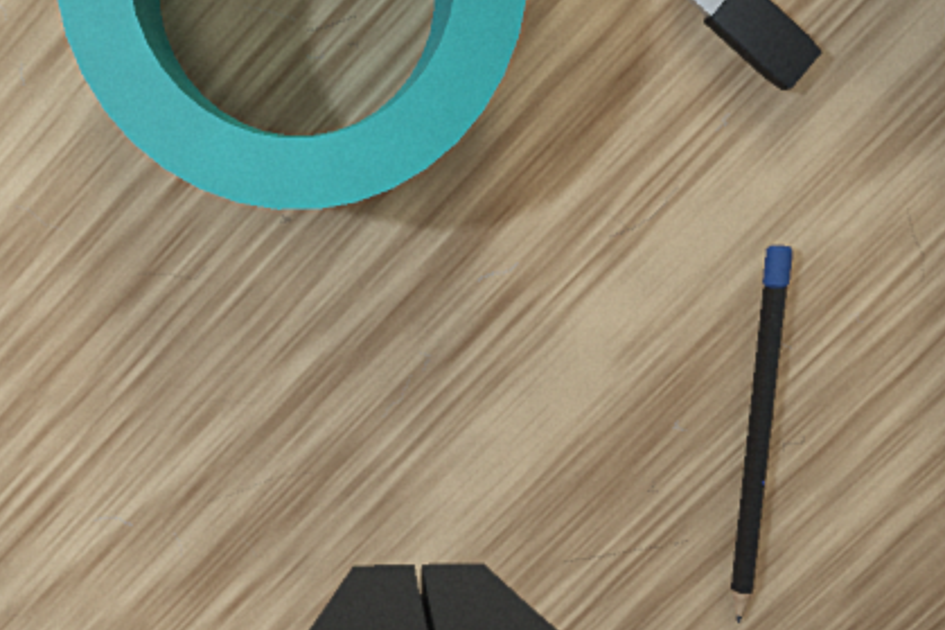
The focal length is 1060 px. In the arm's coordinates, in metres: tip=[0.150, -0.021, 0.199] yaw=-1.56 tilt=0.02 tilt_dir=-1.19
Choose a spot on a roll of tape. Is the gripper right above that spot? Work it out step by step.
Roll of tape: pixel (276, 168)
Spot straight below the gripper: (359, 314)
Error right in the picture ~ -0.022 m
Error up in the picture ~ 0.045 m
Picture right, in the arm's axes = (cos(yaw), sin(yaw)) = (cos(-1.56), sin(-1.56)) = (0.011, -1.000)
Picture up, in the arm's axes = (-sin(yaw), cos(yaw)) = (1.000, 0.011)
Move = error right * picture right + error up * picture up = -0.022 * (0.011, -1.000) + 0.045 * (1.000, 0.011) = (0.045, 0.022) m
Goal = tip + move = (0.150, -0.021) + (0.045, 0.022) = (0.195, 0.001) m
Distance to move = sqrt(0.045**2 + 0.022**2) = 0.050 m
Lined up (within 0.02 m)? 0.050 >= 0.02, so no
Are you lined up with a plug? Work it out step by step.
Plug: pixel (749, 23)
Spot straight below the gripper: (359, 314)
Error right in the picture ~ 0.108 m
Error up in the picture ~ 0.080 m
Picture right, in the arm's axes = (cos(yaw), sin(yaw)) = (cos(-1.56), sin(-1.56)) = (0.011, -1.000)
Picture up, in the arm's axes = (-sin(yaw), cos(yaw)) = (1.000, 0.011)
Move = error right * picture right + error up * picture up = 0.108 * (0.011, -1.000) + 0.080 * (1.000, 0.011) = (0.081, -0.107) m
Goal = tip + move = (0.150, -0.021) + (0.081, -0.107) = (0.231, -0.128) m
Distance to move = sqrt(0.081**2 + (-0.107)**2) = 0.134 m
Lined up (within 0.02 m)? 0.134 >= 0.02, so no
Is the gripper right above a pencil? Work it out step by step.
Pencil: pixel (761, 423)
Spot straight below the gripper: (359, 314)
Error right in the picture ~ 0.120 m
Error up in the picture ~ -0.034 m
Picture right, in the arm's axes = (cos(yaw), sin(yaw)) = (cos(-1.56), sin(-1.56)) = (0.011, -1.000)
Picture up, in the arm's axes = (-sin(yaw), cos(yaw)) = (1.000, 0.011)
Move = error right * picture right + error up * picture up = 0.120 * (0.011, -1.000) + (-0.034) * (1.000, 0.011) = (-0.033, -0.120) m
Goal = tip + move = (0.150, -0.021) + (-0.033, -0.120) = (0.117, -0.141) m
Distance to move = sqrt((-0.033)**2 + (-0.120)**2) = 0.124 m
Lined up (within 0.02 m)? 0.124 >= 0.02, so no
